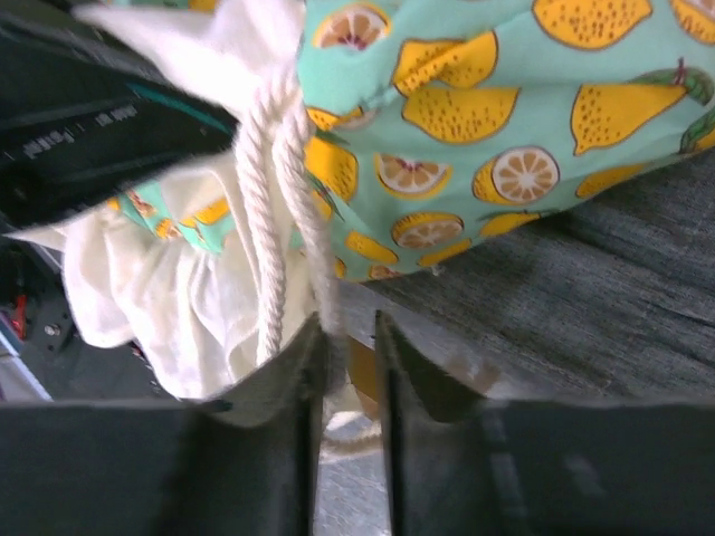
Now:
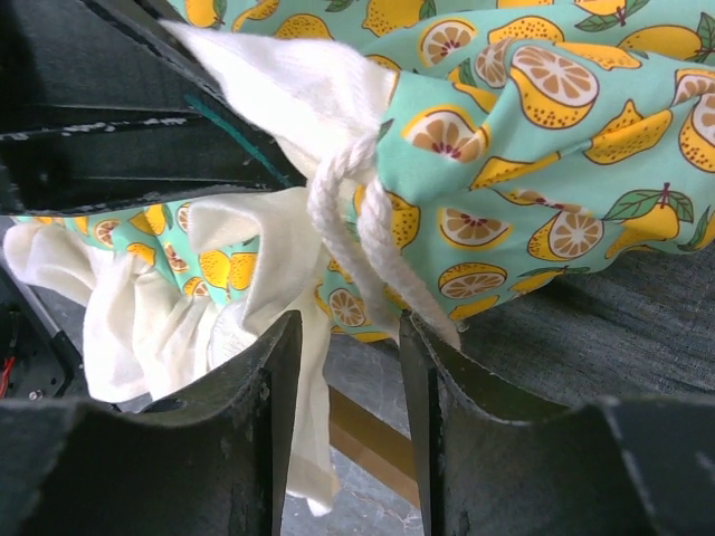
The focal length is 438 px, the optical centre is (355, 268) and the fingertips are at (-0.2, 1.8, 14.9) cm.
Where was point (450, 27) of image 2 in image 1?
out of view
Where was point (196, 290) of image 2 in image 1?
[168, 232]
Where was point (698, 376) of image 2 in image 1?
[687, 305]
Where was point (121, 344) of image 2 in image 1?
[100, 294]
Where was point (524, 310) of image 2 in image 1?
[508, 239]
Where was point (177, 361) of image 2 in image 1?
[158, 305]
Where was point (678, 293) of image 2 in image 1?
[677, 213]
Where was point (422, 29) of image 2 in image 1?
out of view
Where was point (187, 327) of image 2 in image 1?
[164, 271]
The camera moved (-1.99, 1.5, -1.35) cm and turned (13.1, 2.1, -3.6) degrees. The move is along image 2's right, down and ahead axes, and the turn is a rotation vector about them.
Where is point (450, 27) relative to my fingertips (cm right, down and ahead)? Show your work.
In image 1: out of view, so can't triangulate
Depth ≈ 13.8 cm
Right of the camera = (x - centre x) * depth / focal length = (450 - 355) * 13.8 / 438 = 3.0 cm
Down from the camera = (y - centre y) * depth / focal length = (27 - 268) * 13.8 / 438 = -7.6 cm
From the fingertips = (right, down, depth) - fingertips = (3.0, -7.6, 13.8) - (-0.2, 1.8, 14.9) = (3.2, -9.4, -1.1) cm
Between the fingers? no
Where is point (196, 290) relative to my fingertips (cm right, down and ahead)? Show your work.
In image 1: (168, 232)
Lens distortion: small
Corrected for the turn = (168, 232) rotated by (-13.1, -2.1, 3.6) degrees = (147, 320)
Shift in x = 147 - 196 = -49 px
Pixels from centre = 147 - 355 = -208 px
Depth = (focal length * move right - pixels from centre * move ahead) / shift = (438 * (-1.99) - (-208) * (-1.35)) / (-49) = (-871.62 - 280.8) / (-49) = -1152.42 / (-49) = 23.5 cm
Right of the camera = (x - centre x) * depth / focal length = (196 - 355) * 23.5 / 438 = -8.5 cm
Down from the camera = (y - centre y) * depth / focal length = (290 - 268) * 23.5 / 438 = 1.2 cm
From the fingertips = (right, down, depth) - fingertips = (-8.5, 1.2, 23.5) - (-0.2, 1.8, 14.9) = (-8.3, -0.6, 8.6) cm
Between the fingers? no
